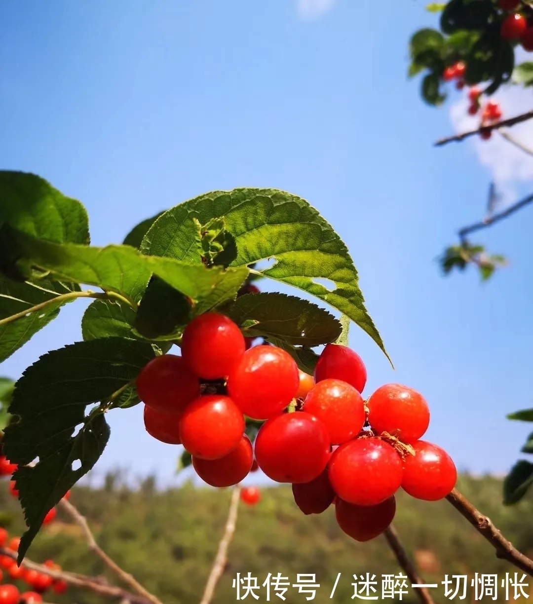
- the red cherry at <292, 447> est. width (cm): 1.4
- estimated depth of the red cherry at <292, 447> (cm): 14.1
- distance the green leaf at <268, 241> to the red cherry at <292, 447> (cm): 4.1
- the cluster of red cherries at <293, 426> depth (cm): 14.2
